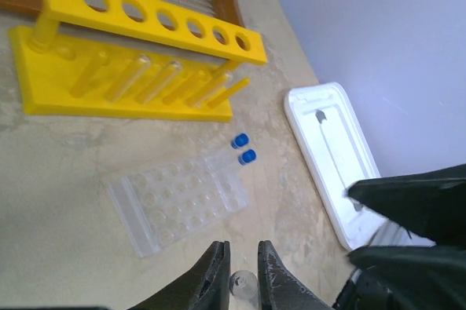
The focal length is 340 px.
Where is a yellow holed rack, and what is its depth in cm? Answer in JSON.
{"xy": [84, 78], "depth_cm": 28.1}
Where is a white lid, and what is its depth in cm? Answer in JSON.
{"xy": [332, 140], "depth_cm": 63.3}
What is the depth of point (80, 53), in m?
0.319
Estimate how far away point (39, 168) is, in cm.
28.2
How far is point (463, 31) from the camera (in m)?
0.550
